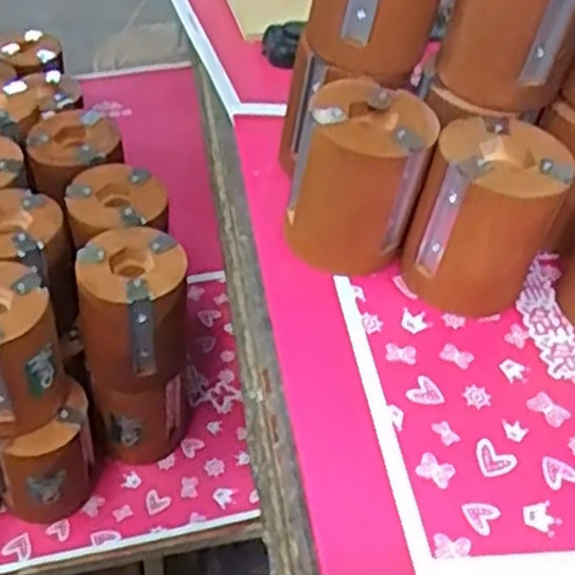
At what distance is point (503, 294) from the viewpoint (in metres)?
0.539

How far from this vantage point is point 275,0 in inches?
31.88

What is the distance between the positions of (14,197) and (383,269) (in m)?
0.296

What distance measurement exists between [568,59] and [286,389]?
0.896ft

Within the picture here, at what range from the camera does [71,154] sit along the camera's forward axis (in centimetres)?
69.3

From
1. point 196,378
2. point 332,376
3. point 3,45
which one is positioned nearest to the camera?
point 332,376

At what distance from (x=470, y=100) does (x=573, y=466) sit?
0.229 meters

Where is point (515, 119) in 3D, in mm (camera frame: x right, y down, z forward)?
(141, -104, 531)

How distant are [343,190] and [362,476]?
6.81 inches

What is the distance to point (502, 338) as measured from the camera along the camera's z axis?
1.764 ft

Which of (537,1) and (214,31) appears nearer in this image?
(537,1)

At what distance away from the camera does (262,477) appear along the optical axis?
0.464 metres

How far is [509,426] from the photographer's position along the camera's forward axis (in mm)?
486

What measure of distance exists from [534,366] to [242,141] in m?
0.278

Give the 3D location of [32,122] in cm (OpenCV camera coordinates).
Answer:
(-22.3, -14.4, 71.9)

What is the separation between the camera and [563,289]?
1.863ft

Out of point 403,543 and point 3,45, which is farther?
point 3,45

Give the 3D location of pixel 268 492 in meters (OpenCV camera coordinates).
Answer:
(-0.010, 0.110, 0.454)

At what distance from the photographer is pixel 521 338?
0.540 metres

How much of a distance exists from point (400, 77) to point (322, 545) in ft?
1.012

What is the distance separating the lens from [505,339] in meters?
0.538

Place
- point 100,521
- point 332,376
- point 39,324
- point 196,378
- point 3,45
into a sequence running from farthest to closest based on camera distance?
point 3,45 > point 196,378 > point 100,521 > point 39,324 > point 332,376

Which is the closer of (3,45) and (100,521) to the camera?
(100,521)
